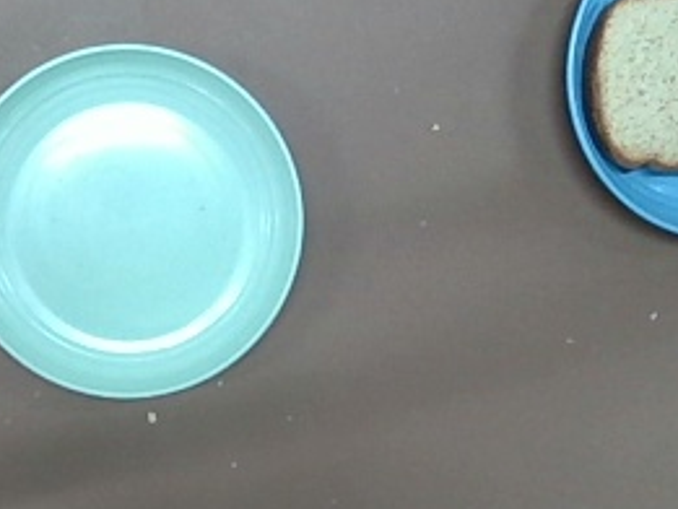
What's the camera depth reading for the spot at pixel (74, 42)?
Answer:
56.6 cm
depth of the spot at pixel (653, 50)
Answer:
61.3 cm
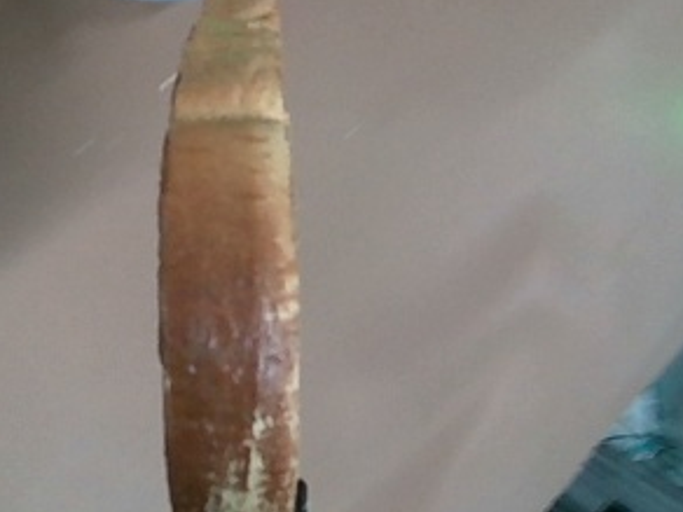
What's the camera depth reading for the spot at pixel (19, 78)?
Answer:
40.1 cm
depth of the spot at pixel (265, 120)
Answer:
13.0 cm
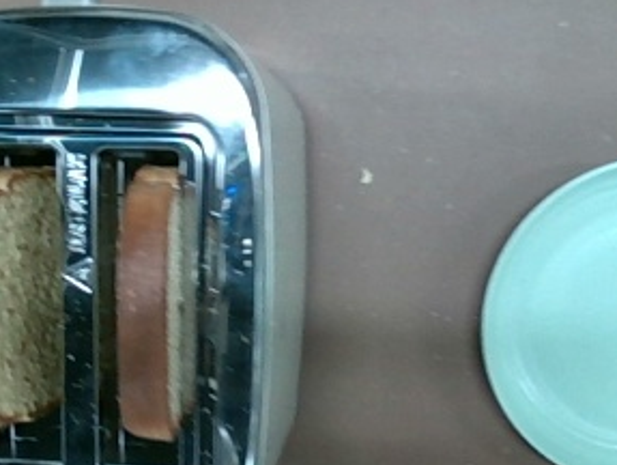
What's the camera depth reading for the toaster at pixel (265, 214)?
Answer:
34.8 cm
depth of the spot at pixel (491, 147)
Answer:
50.6 cm
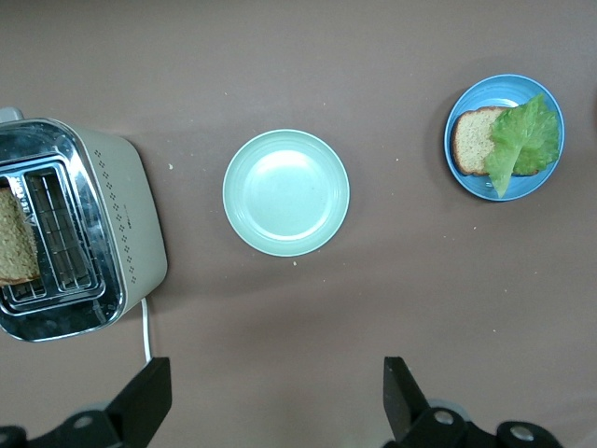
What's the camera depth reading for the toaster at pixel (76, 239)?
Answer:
42.2 cm
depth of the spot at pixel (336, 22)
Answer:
55.8 cm
